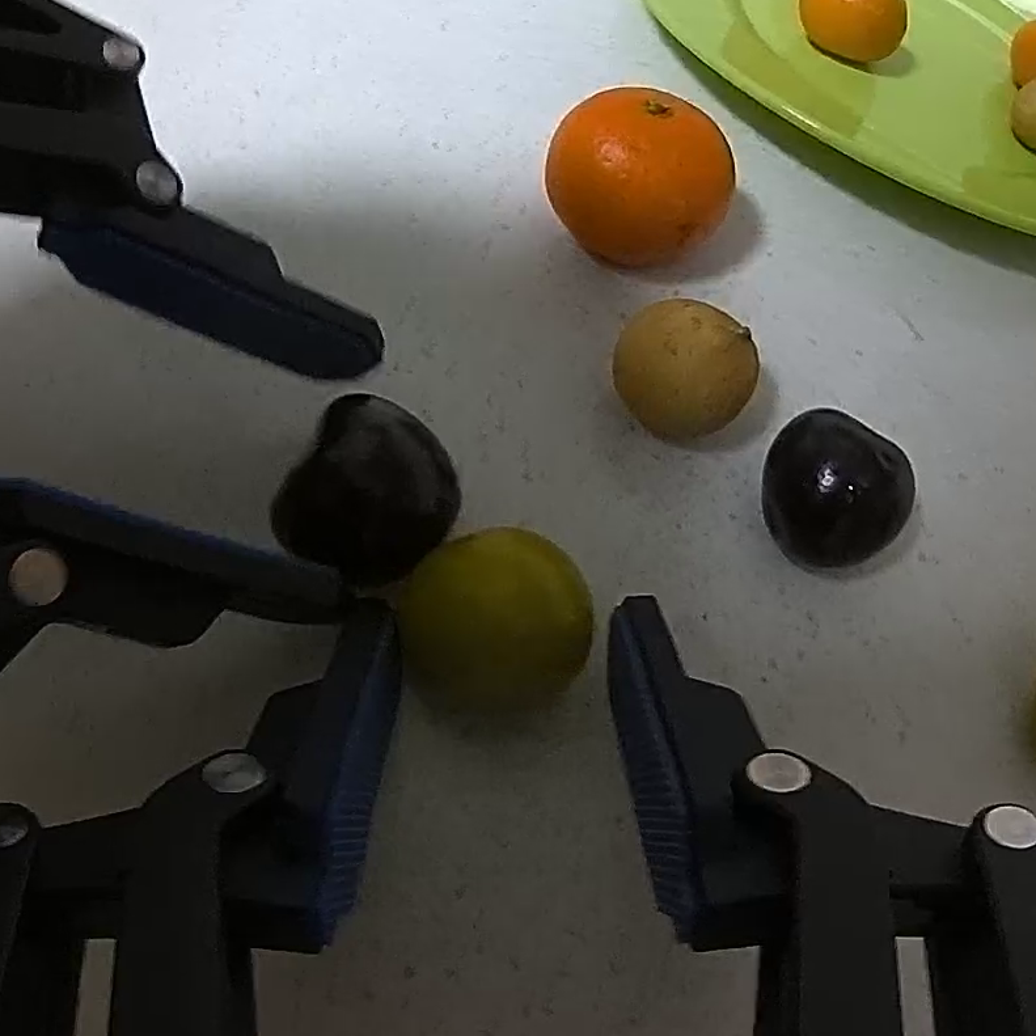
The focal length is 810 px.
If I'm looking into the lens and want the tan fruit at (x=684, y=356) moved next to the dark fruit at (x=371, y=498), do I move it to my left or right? Right.
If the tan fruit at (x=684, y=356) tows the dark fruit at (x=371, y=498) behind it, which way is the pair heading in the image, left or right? Right.
